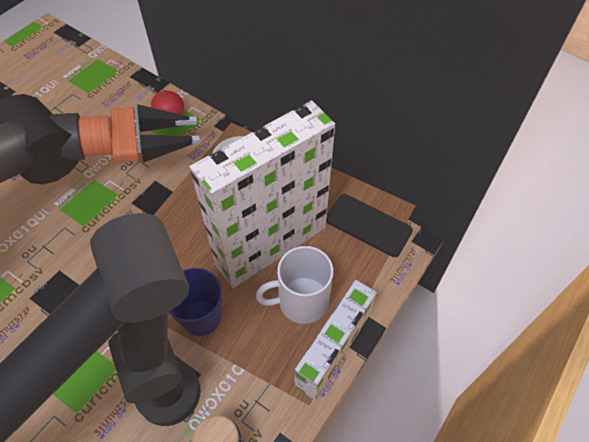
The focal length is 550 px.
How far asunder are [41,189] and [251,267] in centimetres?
42.8

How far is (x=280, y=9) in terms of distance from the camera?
1.201 meters

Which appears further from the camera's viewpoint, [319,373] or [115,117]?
[115,117]

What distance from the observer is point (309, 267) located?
35.56 inches

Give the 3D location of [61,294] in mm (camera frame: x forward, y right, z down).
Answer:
(931, -379, 120)

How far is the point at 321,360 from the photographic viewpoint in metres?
0.778

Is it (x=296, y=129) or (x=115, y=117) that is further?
(x=115, y=117)

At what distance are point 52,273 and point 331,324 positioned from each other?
1.590ft

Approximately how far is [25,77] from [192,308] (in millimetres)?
651

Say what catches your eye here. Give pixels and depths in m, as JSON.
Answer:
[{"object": "box", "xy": [334, 339], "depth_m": 0.794}, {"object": "cup", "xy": [200, 302], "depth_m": 0.917}, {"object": "mug", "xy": [301, 279], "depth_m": 0.939}]

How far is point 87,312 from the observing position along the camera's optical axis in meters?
0.502

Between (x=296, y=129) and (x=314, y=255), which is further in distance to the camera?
(x=314, y=255)

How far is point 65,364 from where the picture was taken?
0.508 metres

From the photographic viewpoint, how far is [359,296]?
829 mm

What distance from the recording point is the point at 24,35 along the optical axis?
1.257 metres

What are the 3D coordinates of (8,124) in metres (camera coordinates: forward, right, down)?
(0.852, -0.424, -0.144)

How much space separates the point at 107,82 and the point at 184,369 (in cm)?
66.1

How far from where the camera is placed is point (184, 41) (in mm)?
1521
